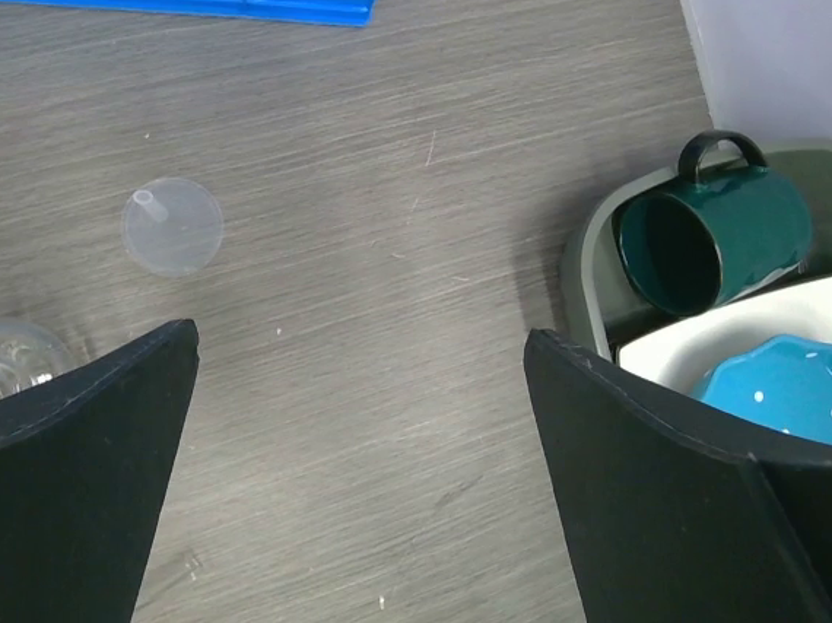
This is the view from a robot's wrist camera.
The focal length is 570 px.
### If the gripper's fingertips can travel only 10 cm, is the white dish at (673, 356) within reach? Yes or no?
No

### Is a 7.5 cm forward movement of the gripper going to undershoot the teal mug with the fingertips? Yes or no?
Yes

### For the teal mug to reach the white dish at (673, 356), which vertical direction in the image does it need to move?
down

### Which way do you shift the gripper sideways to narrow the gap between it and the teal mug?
right

